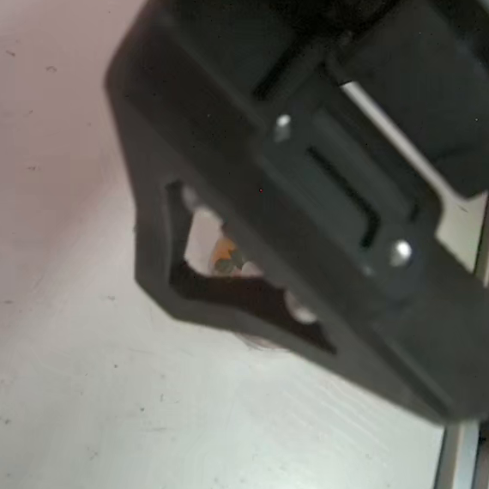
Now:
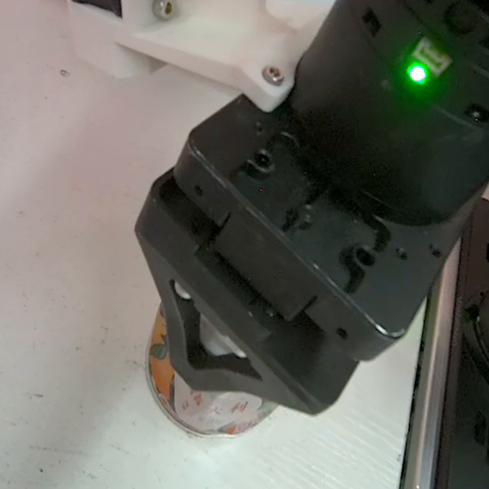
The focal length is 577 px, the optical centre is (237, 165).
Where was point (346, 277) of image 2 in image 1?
moved
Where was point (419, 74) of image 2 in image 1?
moved
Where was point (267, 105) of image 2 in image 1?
moved
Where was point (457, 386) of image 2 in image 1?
out of view
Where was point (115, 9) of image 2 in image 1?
moved
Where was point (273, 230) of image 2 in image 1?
moved
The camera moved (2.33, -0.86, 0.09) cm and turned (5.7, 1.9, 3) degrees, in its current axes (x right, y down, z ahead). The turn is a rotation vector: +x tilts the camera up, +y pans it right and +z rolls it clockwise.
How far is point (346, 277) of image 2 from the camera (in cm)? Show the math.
Same point in image 1: it moved, so can't triangulate
Depth by eye ≈ 12.5 cm
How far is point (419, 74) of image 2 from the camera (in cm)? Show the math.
Same point in image 1: it moved, so can't triangulate
Depth by eye ≈ 11.1 cm
